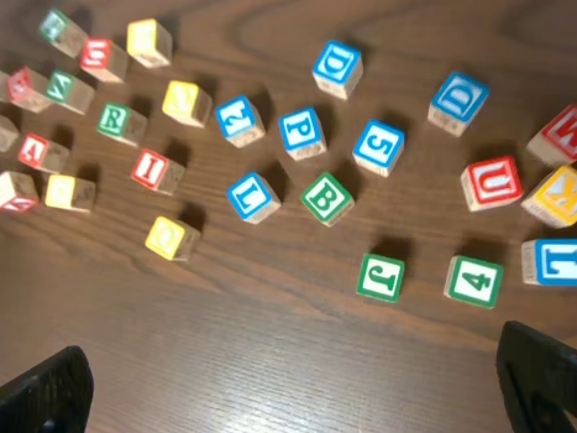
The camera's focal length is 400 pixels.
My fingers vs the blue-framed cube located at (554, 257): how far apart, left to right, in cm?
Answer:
18.1 centimeters right
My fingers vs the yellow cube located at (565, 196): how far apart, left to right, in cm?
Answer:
19.0 centimeters right
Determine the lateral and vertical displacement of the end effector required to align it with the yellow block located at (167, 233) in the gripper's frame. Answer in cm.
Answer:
9.9 centimeters left / 8.2 centimeters down
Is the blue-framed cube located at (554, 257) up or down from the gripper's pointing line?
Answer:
down
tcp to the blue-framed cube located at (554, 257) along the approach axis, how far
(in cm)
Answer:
approx. 15.9 centimeters
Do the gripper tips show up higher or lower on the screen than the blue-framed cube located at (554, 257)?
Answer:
lower
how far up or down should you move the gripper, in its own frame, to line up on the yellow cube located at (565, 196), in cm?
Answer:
2.4 centimeters down
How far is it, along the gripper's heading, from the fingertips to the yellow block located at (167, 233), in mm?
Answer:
approx. 238 millimeters
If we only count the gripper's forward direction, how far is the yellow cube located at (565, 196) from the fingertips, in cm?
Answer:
approx. 17.8 centimeters
